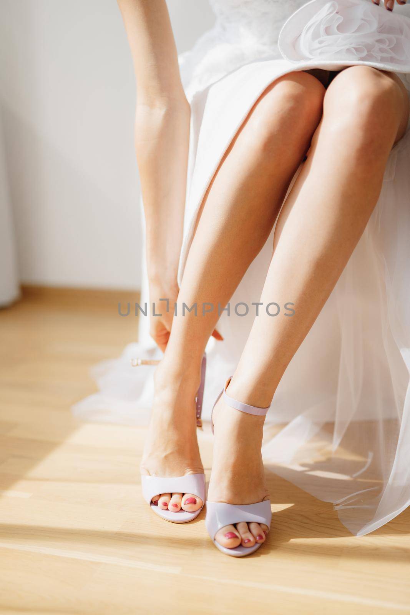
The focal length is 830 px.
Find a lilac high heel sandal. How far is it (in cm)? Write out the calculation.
Position in the image: (237, 511)
Edge pixels: (230, 378), (234, 556)
Span in the image = √((234 − 230)² + (556 − 378)²) = 178 px
Physical span ≈ 22.5 cm
Depth = focal length × physical span ÷ span in the image = 830 × 22.5 ÷ 178 = 104.9 cm
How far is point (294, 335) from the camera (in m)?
1.029
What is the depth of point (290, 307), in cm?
101.7
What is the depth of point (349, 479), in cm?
119.2
